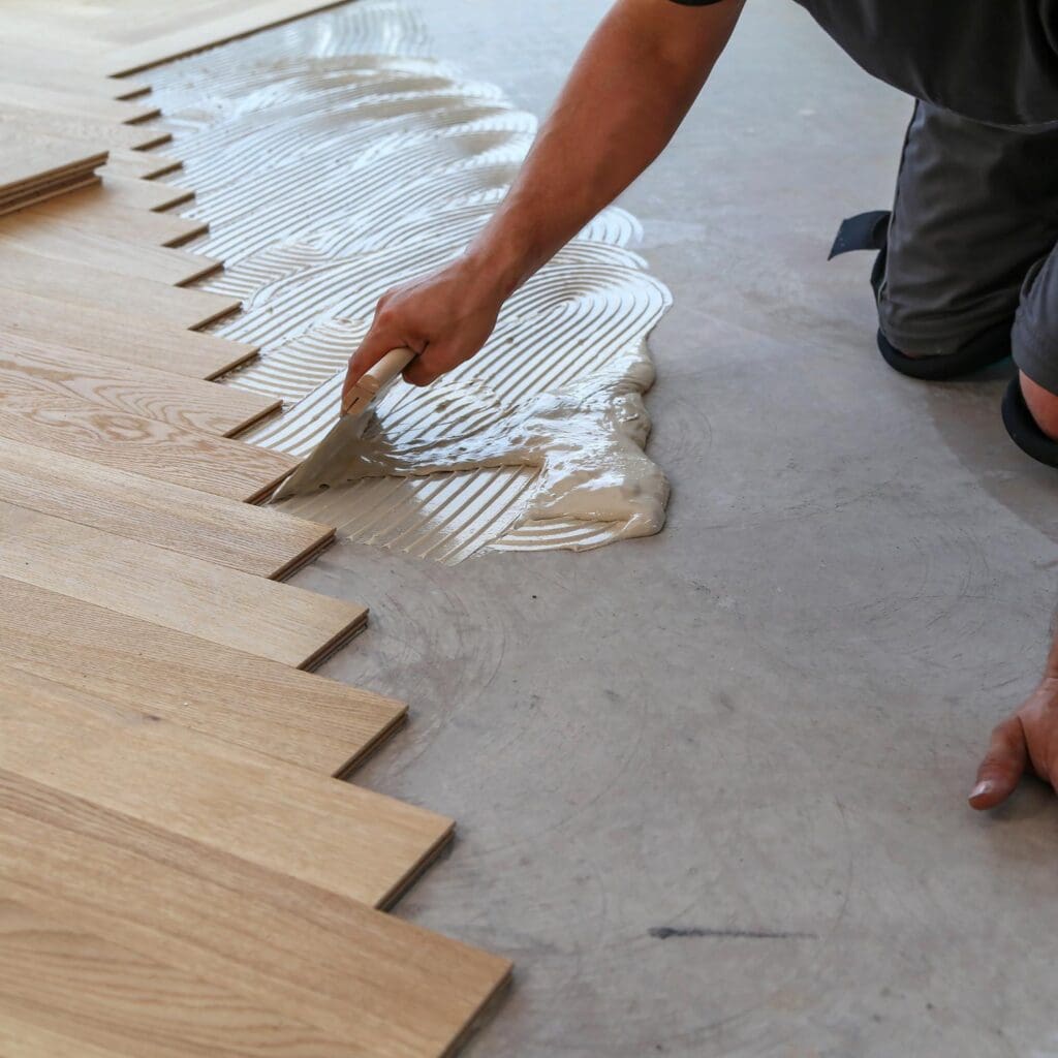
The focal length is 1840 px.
Where along the depth axis is the notched trowel, counting from the camera? Use centimeters.
about 203 centimeters
